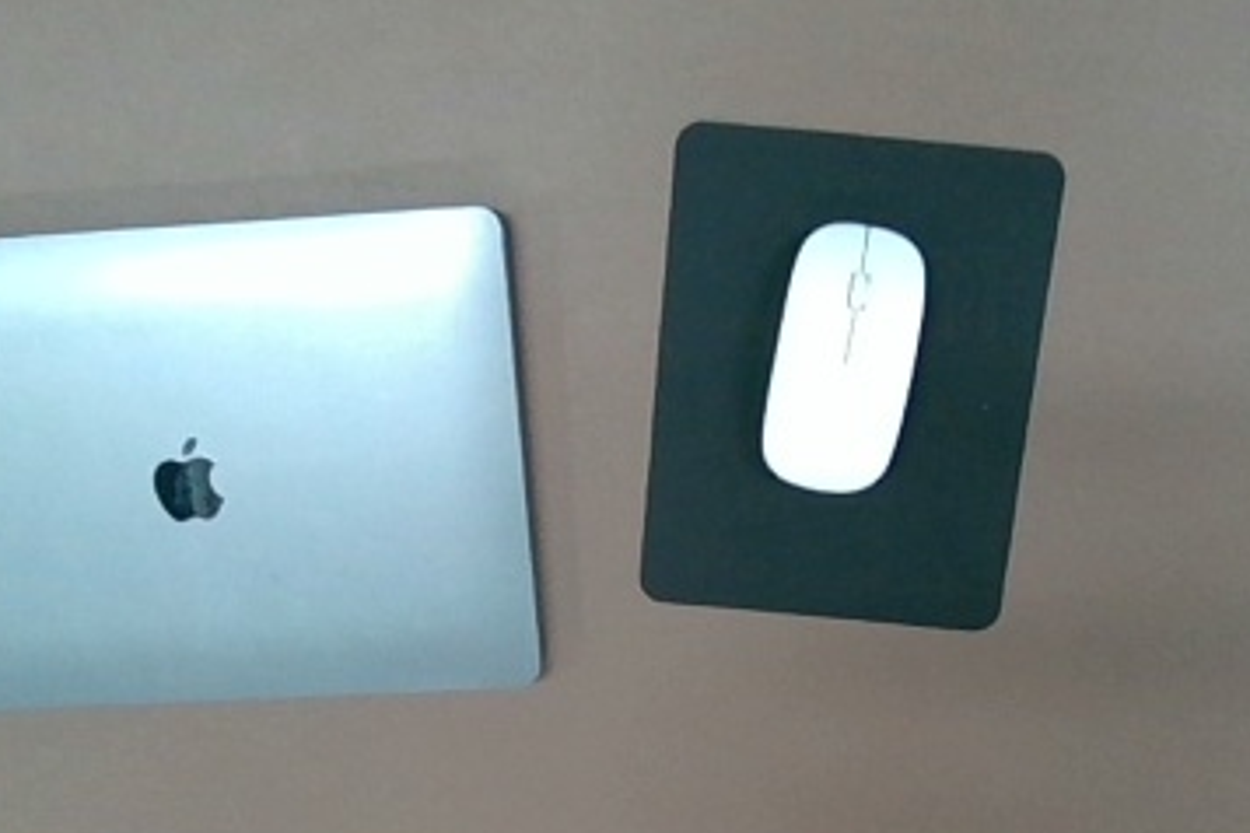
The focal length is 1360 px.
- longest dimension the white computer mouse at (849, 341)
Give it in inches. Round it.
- approximately 4 in
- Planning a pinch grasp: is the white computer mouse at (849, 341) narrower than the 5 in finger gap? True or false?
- true
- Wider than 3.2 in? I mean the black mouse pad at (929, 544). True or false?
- true
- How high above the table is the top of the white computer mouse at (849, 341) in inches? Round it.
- approximately 1 in
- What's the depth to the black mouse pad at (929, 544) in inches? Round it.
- approximately 24 in
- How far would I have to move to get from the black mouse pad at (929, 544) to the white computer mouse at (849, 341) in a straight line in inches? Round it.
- approximately 4 in
